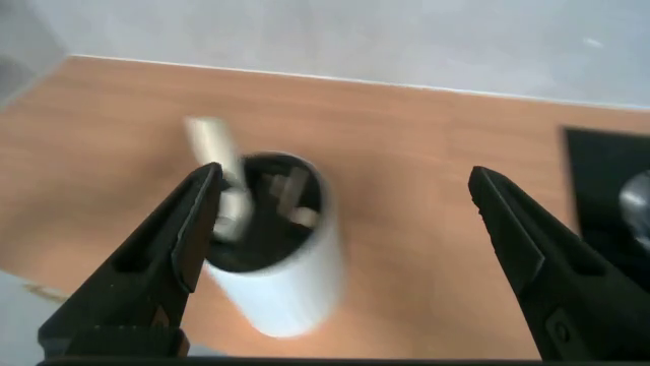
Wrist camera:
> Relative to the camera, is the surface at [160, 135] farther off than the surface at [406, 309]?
Yes
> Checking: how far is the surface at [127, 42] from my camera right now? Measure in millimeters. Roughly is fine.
About 893 mm
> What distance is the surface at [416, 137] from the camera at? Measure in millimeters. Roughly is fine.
About 663 mm
